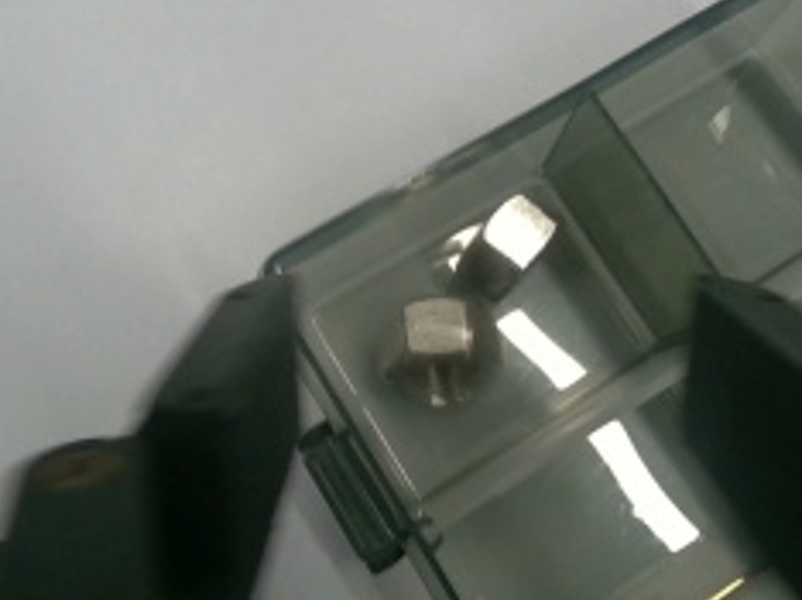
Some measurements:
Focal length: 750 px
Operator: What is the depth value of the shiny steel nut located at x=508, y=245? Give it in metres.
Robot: 0.141 m
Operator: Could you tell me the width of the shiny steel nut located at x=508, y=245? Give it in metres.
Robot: 0.010 m
